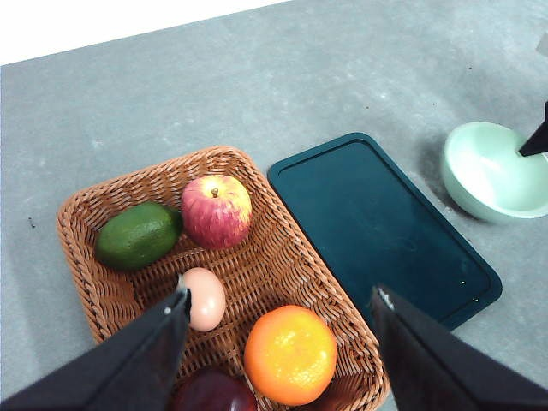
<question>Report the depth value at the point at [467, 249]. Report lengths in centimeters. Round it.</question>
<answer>46 cm</answer>
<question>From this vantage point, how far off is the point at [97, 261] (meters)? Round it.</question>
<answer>0.36 m</answer>
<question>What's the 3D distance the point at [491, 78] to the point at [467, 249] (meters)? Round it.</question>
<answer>0.36 m</answer>
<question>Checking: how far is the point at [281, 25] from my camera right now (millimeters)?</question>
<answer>694 mm</answer>
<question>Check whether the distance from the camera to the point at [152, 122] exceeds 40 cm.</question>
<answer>yes</answer>
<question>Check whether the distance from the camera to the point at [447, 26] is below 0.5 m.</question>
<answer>no</answer>
